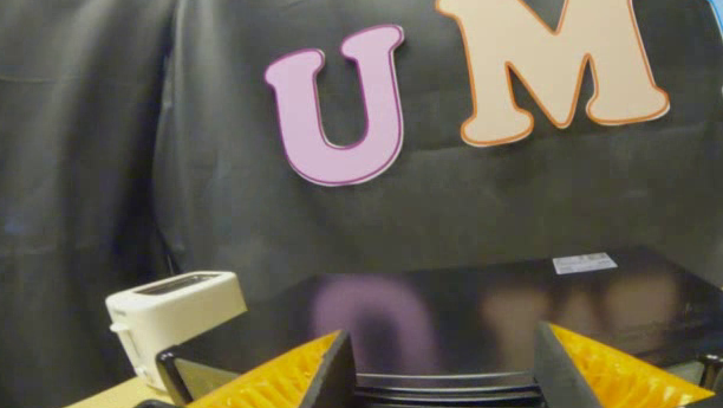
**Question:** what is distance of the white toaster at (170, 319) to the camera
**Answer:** approx. 46.5cm

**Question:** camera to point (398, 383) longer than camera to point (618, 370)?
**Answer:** yep

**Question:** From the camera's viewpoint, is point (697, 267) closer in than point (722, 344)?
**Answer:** nope

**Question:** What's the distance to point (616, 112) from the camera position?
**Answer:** approx. 47.8cm

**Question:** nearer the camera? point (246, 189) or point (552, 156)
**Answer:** point (552, 156)

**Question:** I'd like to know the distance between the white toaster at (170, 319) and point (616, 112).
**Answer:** approx. 73.2cm

